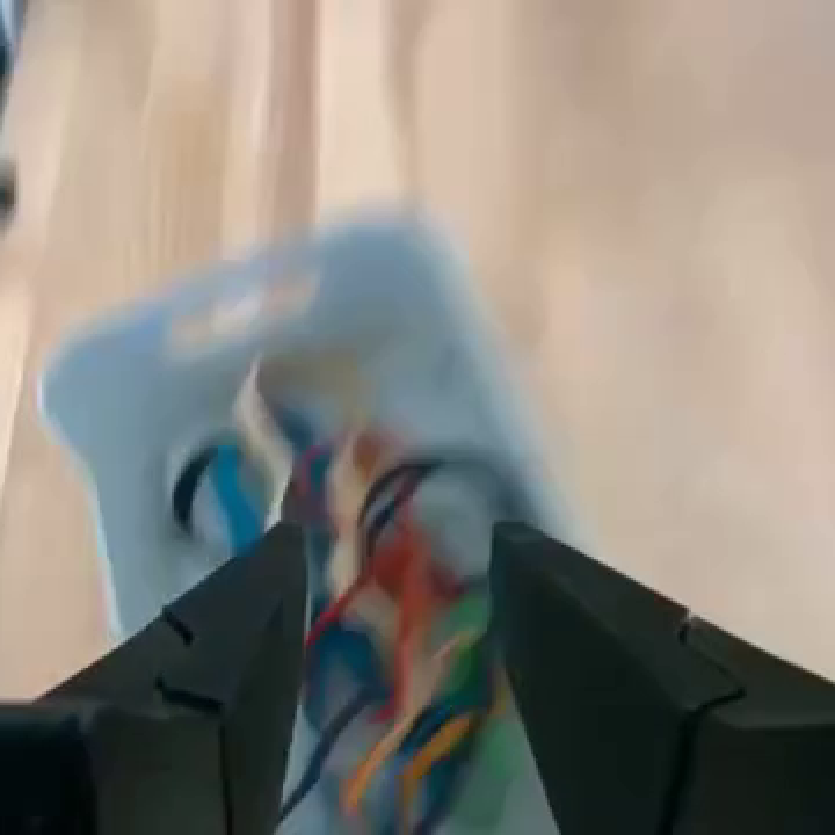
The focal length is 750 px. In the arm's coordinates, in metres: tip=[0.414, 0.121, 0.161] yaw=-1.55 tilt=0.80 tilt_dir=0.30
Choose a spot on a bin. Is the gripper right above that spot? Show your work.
Bin: pixel (272, 349)
Where the gripper would land: (483, 660)
Error right in the image ~ -0.068 m
Error up in the image ~ 0.110 m
Image right, in the arm's axes = (cos(yaw), sin(yaw)) = (cos(-1.55), sin(-1.55)) = (0.021, -1.000)
Image up, in the arm's axes = (-sin(yaw), cos(yaw)) = (1.000, 0.021)
Move = error right * image right + error up * image up = -0.068 * (0.021, -1.000) + 0.110 * (1.000, 0.021) = (0.109, 0.070) m
Goal = tip + move = (0.414, 0.121) + (0.109, 0.070) = (0.523, 0.191) m
Length of the move = sqrt(0.109**2 + 0.070**2) = 0.130 m
Lined up (within 0.02 m)? 0.130 >= 0.02, so no
